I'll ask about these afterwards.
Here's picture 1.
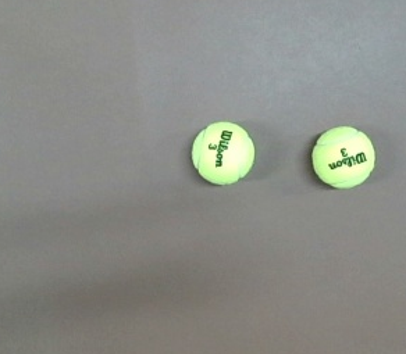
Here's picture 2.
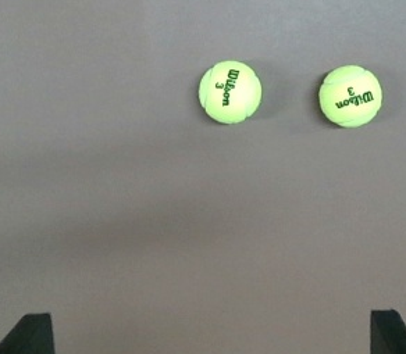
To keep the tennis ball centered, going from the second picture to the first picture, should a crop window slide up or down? down
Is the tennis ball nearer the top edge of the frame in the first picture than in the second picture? no
